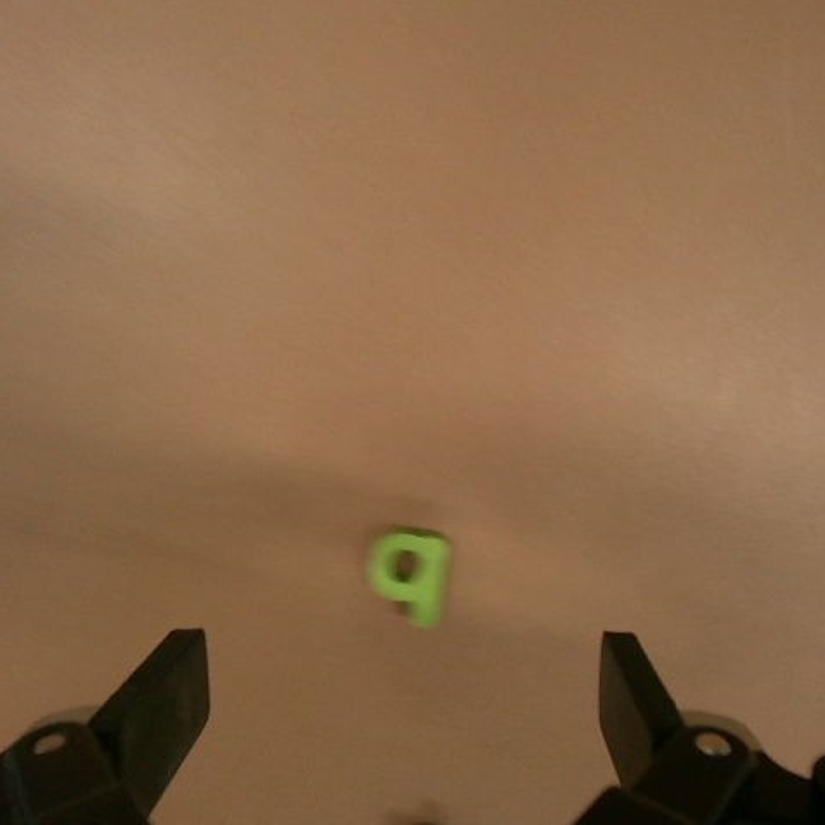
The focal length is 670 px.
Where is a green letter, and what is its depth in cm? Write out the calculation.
Location: (418, 590)
Endpoints: (370, 570), (443, 582)
Apparent size = √((443 − 370)² + (582 − 570)²) = 74 px
Actual size ≈ 2.5 cm
Depth = focal length × actual size / apparent size = 670 × 2.5 / 74 = 22.6 cm
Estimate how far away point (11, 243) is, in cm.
20.9
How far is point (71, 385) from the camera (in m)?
0.22
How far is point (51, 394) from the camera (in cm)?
21.6
